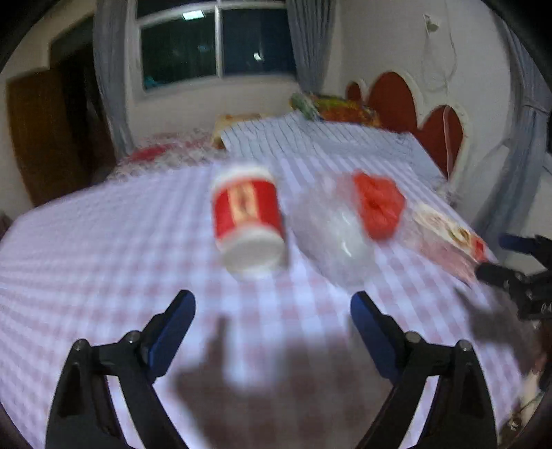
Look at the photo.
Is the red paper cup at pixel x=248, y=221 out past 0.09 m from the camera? Yep.
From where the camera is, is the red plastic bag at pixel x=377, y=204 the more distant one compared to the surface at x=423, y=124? Nope.
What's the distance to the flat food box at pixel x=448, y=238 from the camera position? 0.161 m.
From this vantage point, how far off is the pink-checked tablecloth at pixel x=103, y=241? 0.205 m.
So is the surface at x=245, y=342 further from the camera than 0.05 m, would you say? Yep.
